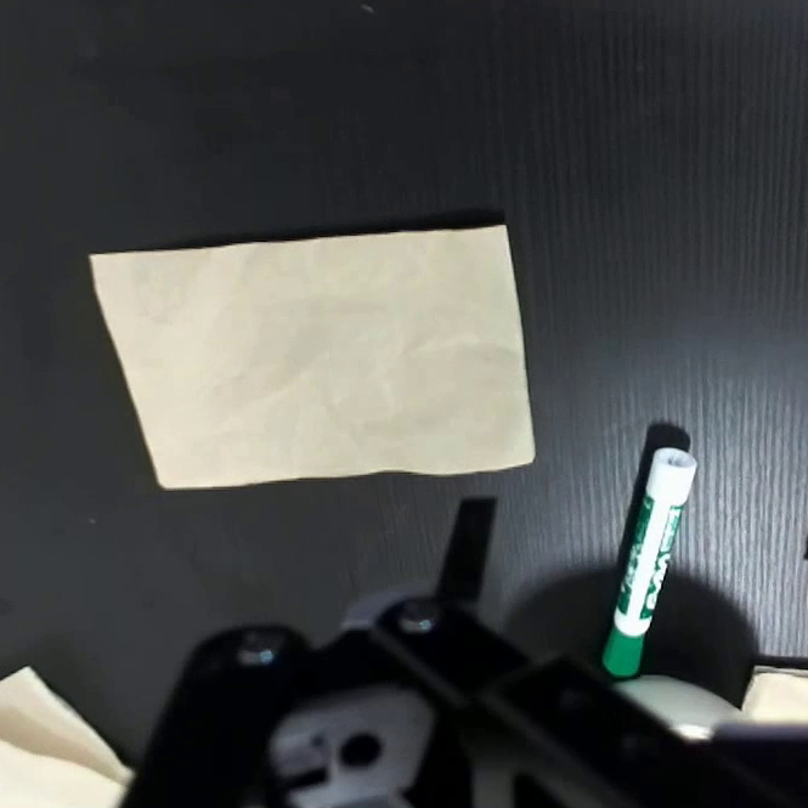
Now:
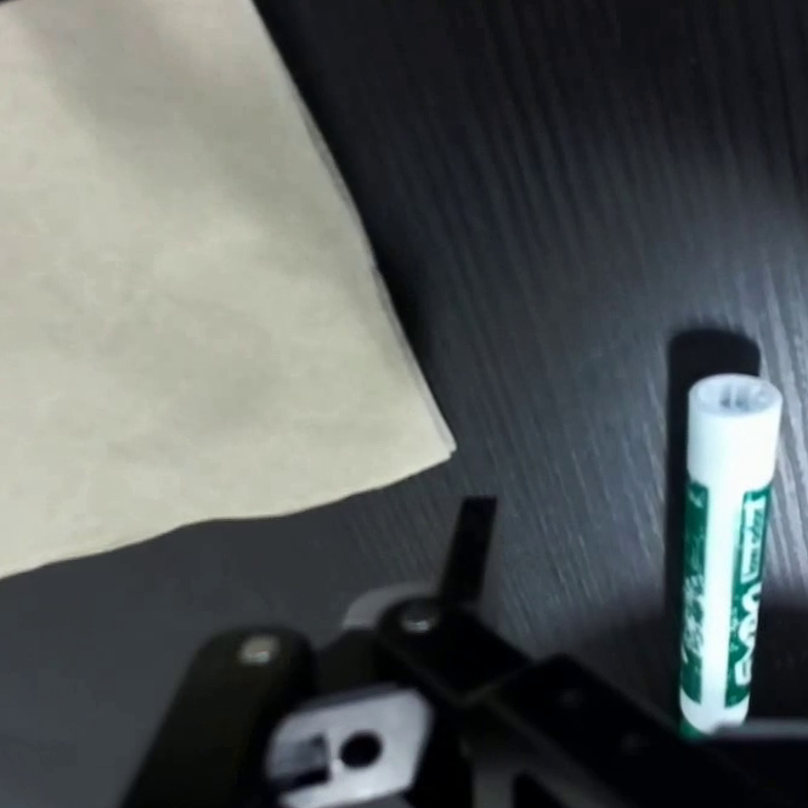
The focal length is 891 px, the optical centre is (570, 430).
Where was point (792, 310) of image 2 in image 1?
[708, 423]
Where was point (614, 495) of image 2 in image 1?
[605, 497]
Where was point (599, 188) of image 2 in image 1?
[633, 354]
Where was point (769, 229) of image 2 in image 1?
[704, 386]
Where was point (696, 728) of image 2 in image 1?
[622, 632]
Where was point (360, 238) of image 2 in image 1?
[521, 353]
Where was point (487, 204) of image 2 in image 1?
[582, 350]
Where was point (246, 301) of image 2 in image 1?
[458, 370]
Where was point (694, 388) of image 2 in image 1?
[657, 452]
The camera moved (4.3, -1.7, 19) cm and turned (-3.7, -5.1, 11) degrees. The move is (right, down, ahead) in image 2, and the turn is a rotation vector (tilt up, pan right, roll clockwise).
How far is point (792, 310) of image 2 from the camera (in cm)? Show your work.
Same point in image 1: (708, 423)
Lens distortion: small
Without the rotation = (708, 423) rotated by (3.7, 5.1, -11) degrees = (781, 331)
Disparity in y = 331 - 310 = 21 px
Pixels from centre = 331 - 430 = -99 px
Depth = (focal length * move down - pixels from centre * move ahead) / disparity = (891 * (-1.7) - (-99) * 19) / 21 = (-1514.7 - (-1881)) / 21 = 366.3 / 21 = 17.4 cm
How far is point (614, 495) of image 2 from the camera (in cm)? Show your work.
Same point in image 1: (605, 497)
Lens distortion: small
Without the rotation = (605, 497) rotated by (3.7, 5.1, -11) degrees = (691, 424)
Disparity in x = 691 - 614 = 77 px
Pixels from centre = 691 - 570 = 121 px
Depth = (focal length * move right - pixels from centre * move ahead) / disparity = (891 * 4.3 - 121 * 19) / 77 = (3831.3 - 2299) / 77 = 1532.3 / 77 = 19.9 cm
